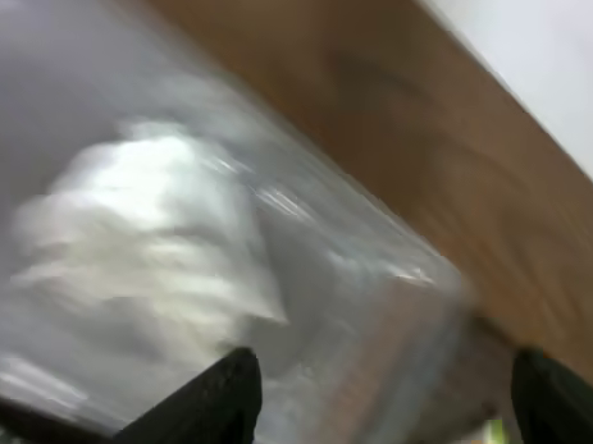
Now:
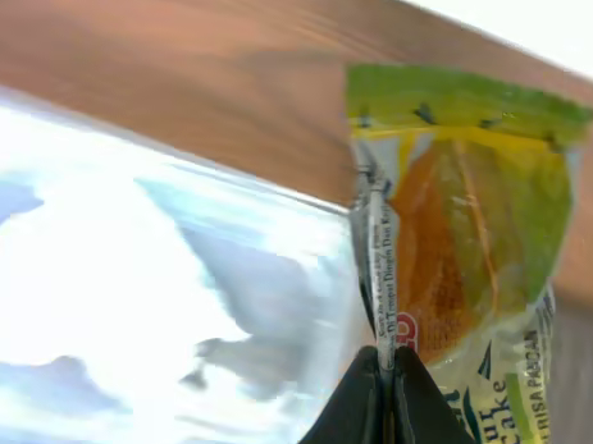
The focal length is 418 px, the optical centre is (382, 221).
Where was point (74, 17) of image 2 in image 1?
out of view
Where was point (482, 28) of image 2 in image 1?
[515, 89]
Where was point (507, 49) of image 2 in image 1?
[527, 112]
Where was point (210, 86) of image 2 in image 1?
[279, 57]
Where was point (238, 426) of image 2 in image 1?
hidden
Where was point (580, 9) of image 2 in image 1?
out of view
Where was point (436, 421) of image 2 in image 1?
on the gripper
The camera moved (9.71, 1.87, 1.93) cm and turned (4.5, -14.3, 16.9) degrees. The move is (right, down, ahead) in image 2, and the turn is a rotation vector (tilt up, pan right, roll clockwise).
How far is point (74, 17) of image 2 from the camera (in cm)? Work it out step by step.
Match in image 1: out of view, so can't triangulate
Depth ≈ 28.8 cm
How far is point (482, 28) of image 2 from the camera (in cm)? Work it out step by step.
Match in image 1: (515, 89)
Lens distortion: small
Corrected for the turn = (515, 89) rotated by (-4.5, 14.3, -16.9) degrees = (590, 61)
Shift in x = 590 − 482 = 108 px
Pixels from centre = 590 − 382 = 208 px
Depth = (focal length × move right − pixels from centre × move ahead) / shift = (418 × 9.71 − 208 × 1.93) / 108 = (4058.78 − 401.44) / 108 = 3657.34 / 108 = 33.9 cm
